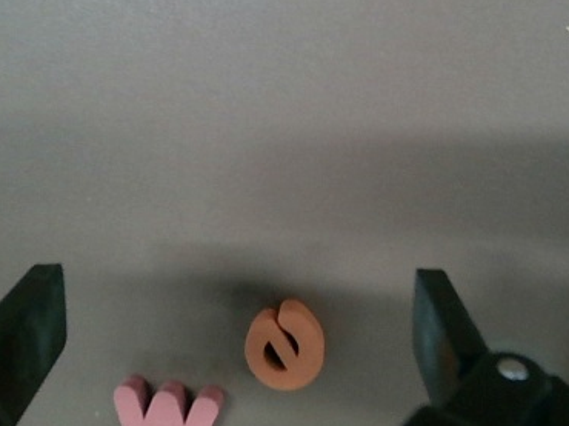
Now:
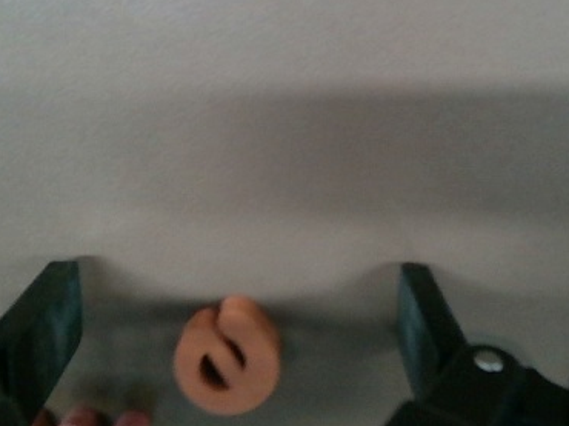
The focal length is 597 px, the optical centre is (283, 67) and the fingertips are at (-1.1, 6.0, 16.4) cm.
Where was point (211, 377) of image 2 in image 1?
[273, 359]
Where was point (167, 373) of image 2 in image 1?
[240, 353]
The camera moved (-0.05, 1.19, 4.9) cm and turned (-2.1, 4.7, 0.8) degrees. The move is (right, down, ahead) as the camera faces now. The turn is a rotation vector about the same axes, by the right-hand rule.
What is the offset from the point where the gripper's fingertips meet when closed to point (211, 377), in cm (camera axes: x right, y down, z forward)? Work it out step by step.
In image 1: (273, 359)
Lens distortion: small
Corrected for the turn = (273, 359) rotated by (2.1, -4.7, -0.8) degrees = (228, 334)
Parallax in y = 334 - 377 = -43 px
Pixels from centre = 334 - 67 = 267 px
Depth = (focal length × move down - pixels from centre × move ahead) / parallax = (597 × 1.19 - 267 × 4.9) / (-43) = (710.43 - 1308.3) / (-43) = -597.87 / (-43) = 13.9 cm
Right of the camera = (x - centre x) × depth / focal length = (211 - 283) × 13.9 / 597 = -1.7 cm
Down from the camera = (y - centre y) × depth / focal length = (377 - 67) × 13.9 / 597 = 7.2 cm
From the fingertips = (right, down, depth) - fingertips = (-1.7, 7.2, 13.9) - (-1.1, 6.0, 16.4) = (-0.6, 1.2, -2.5) cm
Is that point where the fingertips would close? maybe
